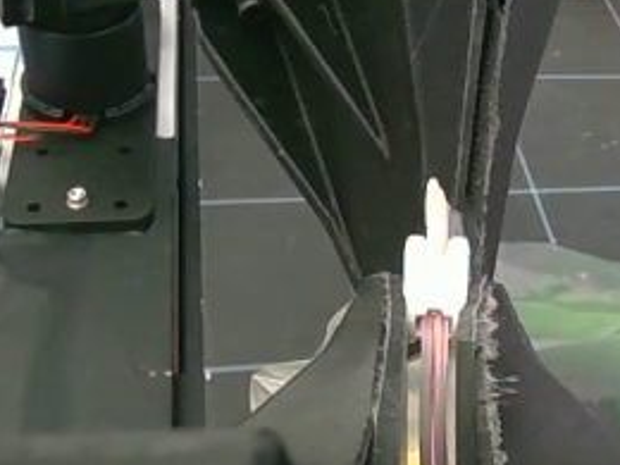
the spot at (451, 337) range from camera = 13.2 cm
nearer item, the spot at (561, 39) vs the spot at (153, 387) = the spot at (153, 387)
measured distance the spot at (139, 149) to the spot at (153, 387) = 14.3 cm
3D dist the spot at (451, 337) to the spot at (189, 389) = 29.6 cm
how much farther the spot at (139, 149) is than the spot at (189, 389) = 8.6 cm
